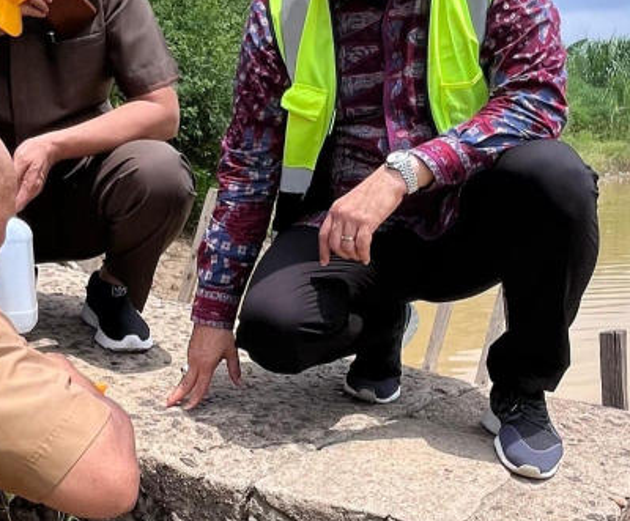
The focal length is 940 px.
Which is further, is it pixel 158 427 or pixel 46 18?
pixel 46 18

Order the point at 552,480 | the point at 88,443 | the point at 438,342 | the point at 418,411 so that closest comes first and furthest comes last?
the point at 88,443, the point at 552,480, the point at 418,411, the point at 438,342

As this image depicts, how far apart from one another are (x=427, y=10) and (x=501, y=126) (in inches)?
13.9

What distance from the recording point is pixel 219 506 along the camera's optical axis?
1908mm

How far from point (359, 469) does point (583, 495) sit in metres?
0.43

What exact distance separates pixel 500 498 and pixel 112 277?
1.34m

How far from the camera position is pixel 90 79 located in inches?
104

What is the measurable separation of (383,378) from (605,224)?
1044 centimetres

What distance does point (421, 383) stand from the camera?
8.23 ft

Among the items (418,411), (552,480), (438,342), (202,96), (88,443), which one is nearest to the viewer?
(88,443)

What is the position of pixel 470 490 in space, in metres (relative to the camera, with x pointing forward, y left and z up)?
(1.83, -0.29, -0.43)

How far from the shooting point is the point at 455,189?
2072mm

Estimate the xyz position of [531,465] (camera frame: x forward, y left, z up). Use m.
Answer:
(1.88, -0.42, -0.40)

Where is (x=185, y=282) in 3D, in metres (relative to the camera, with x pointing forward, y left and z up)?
(5.06, 0.69, -0.11)

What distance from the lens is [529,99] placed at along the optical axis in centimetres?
193

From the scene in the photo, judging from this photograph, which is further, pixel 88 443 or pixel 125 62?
pixel 125 62

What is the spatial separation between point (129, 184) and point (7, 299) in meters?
0.47

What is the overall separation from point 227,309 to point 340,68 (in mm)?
622

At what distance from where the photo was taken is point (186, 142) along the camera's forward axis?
874 centimetres

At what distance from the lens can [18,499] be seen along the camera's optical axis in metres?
2.24

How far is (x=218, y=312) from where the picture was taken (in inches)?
87.5

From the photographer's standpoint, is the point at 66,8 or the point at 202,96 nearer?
the point at 66,8

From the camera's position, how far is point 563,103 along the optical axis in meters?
1.99
